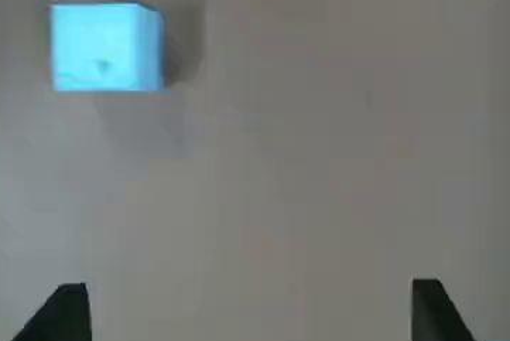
**displacement to the blue block, fingertip origin, gripper axes
I need it in cm.**
left by 11.5 cm, up by 6.2 cm and forward by 22.8 cm

